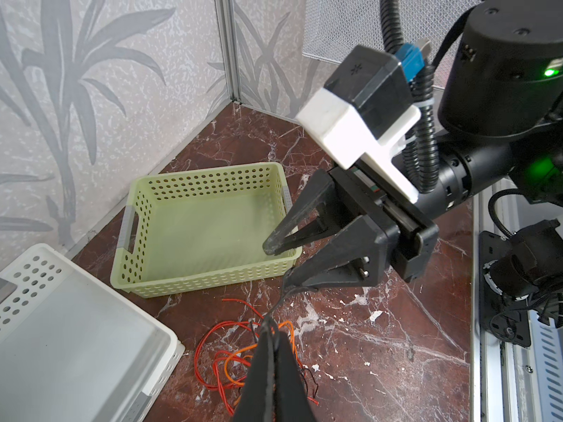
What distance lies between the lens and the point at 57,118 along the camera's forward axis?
388 millimetres

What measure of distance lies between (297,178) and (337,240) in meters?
0.43

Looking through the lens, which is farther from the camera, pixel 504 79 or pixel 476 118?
pixel 476 118

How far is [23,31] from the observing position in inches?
12.52

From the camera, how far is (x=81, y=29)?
37.7cm

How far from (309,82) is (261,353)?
2.378 ft

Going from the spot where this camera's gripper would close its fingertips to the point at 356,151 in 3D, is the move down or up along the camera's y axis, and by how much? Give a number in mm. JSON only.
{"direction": "up", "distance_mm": 79}

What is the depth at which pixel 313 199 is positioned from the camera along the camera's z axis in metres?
0.19

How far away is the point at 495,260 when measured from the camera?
473 mm

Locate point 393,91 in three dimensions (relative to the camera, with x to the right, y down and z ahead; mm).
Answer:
(52, -52, 111)

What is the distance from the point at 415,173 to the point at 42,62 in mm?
523

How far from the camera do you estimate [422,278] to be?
461 millimetres

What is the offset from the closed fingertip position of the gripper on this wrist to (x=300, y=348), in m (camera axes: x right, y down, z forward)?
(0.033, 0.158, 0.292)

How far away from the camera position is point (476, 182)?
0.18 meters

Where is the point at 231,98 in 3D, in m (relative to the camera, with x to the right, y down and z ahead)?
(-0.170, -0.356, 0.795)

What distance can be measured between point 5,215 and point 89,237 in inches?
5.35

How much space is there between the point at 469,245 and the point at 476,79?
1.571ft

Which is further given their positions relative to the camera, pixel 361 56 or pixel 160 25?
pixel 160 25

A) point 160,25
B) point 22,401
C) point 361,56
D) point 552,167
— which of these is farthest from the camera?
point 160,25

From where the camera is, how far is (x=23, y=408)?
0.32m

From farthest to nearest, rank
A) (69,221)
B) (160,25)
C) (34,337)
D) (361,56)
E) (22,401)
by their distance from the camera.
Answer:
1. (160,25)
2. (69,221)
3. (34,337)
4. (22,401)
5. (361,56)

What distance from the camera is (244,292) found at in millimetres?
429

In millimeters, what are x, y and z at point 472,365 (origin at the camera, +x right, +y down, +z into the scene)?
(303, 230, 386)

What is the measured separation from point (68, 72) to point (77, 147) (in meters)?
0.12

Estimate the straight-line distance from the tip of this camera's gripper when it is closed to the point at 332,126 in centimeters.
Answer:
9.3

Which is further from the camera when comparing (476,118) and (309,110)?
(476,118)

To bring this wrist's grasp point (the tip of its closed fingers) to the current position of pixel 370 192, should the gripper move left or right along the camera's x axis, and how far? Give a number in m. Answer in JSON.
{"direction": "right", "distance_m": 0.066}
